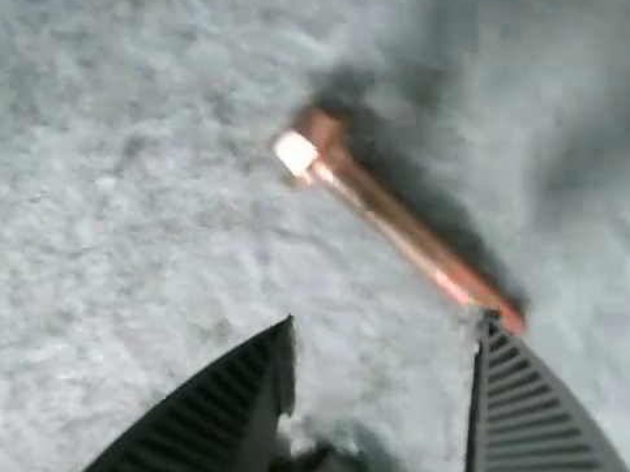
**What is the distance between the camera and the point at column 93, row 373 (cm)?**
19.3 cm

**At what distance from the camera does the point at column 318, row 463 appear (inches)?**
7.5 in

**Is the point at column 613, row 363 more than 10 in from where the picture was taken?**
no

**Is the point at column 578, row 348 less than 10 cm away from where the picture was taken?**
no

